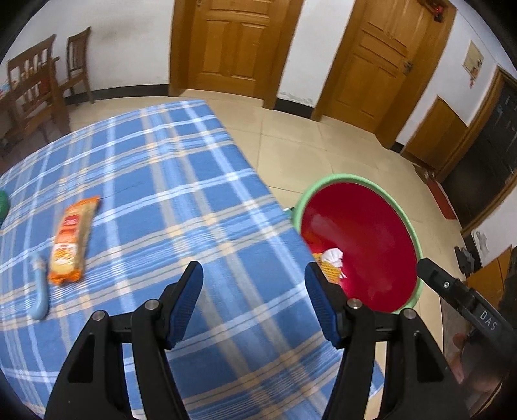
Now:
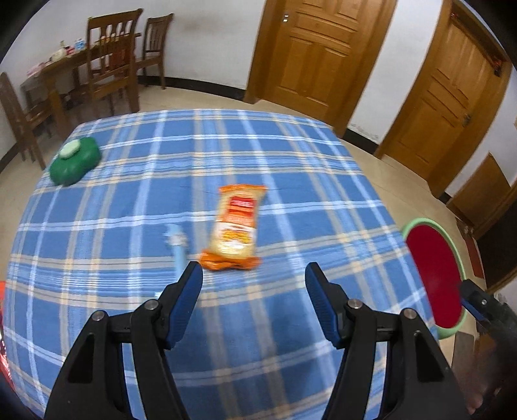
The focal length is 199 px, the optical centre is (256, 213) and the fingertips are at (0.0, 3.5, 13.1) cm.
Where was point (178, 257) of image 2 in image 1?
[37, 280]
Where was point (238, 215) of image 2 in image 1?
[66, 234]
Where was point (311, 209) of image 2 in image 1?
[142, 206]
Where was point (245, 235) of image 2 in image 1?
[68, 251]
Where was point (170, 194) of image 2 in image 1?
[42, 224]
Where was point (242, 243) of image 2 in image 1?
[65, 259]
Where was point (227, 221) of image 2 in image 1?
[58, 241]
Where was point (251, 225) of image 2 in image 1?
[73, 241]
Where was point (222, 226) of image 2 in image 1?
[55, 247]
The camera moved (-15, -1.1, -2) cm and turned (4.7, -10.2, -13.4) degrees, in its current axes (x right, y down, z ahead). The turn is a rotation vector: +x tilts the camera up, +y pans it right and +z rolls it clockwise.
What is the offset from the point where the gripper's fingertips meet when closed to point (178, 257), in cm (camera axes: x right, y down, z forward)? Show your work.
In image 1: (37, 280)
Lens distortion: too large to triangulate
Estimated depth: about 15.1 cm
Right of the camera: about -6.4 cm
Down from the camera: about 3.5 cm
Offset = (right, down, depth) - fingertips = (-6.4, 3.5, 15.1) - (0.0, 3.5, 13.1) = (-6.4, 0.0, 2.0) cm
If I closed now, would that point be between the fingertips? no
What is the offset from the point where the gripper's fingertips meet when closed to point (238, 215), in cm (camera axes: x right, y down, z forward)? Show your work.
In image 1: (66, 234)
Lens distortion: too large to triangulate
Estimated depth: about 18.1 cm
Right of the camera = (x - centre x) * depth / focal length = (238 - 256) * 18.1 / 199 = -1.6 cm
Down from the camera = (y - centre y) * depth / focal length = (215 - 213) * 18.1 / 199 = 0.2 cm
Offset = (right, down, depth) - fingertips = (-1.6, 0.2, 18.1) - (0.0, 3.5, 13.1) = (-1.6, -3.3, 5.0) cm
If I closed now, would that point be between the fingertips? no
